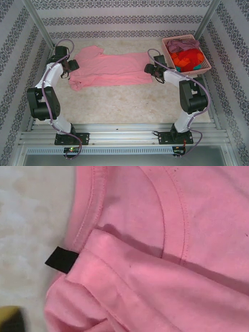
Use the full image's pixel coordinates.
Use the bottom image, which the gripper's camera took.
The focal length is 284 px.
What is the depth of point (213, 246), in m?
0.227
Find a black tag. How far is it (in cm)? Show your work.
Pixel: (59, 258)
Edges: (56, 269), (66, 250)
Apparent span = sqrt((66 - 56)**2 + (269 - 250)**2) = 21 px
Physical span ~ 1.5 cm
Depth = focal length * physical span / apparent span = 284 * 1.5 / 21 = 20.3 cm
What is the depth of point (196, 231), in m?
0.226
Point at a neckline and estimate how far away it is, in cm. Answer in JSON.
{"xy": [175, 199], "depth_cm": 22.5}
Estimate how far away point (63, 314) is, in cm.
21.1
